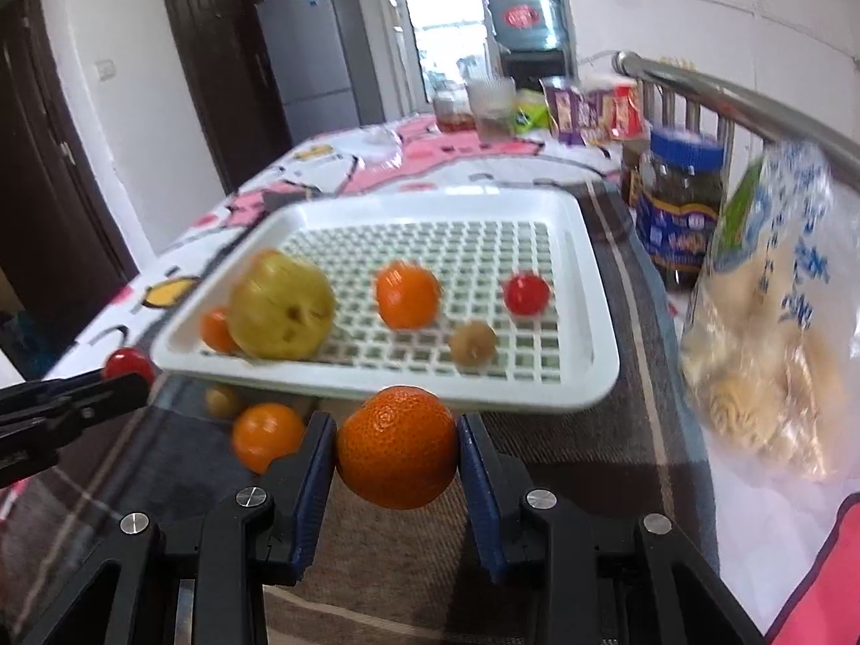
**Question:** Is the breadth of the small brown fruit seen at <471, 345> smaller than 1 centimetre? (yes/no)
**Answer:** No.

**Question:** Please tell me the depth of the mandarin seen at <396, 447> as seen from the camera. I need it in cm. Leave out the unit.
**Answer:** 10.5

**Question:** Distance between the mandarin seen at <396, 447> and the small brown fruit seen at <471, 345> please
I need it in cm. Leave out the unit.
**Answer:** 12.3

